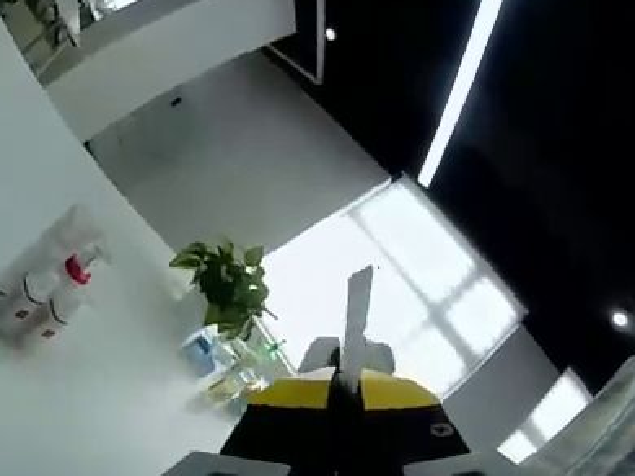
depth reading for the point at (245, 145): 3.10 metres
the point at (326, 124) depth estimate: 3.22 metres
the point at (435, 320) depth estimate: 2.51 metres
sensor-to-point at (316, 222) distance: 2.82 metres
shallower of the point at (232, 43) and the point at (258, 294): the point at (258, 294)
the point at (554, 168) to the point at (435, 320) straight line: 1.44 metres
estimated depth of the point at (554, 168): 1.93 metres
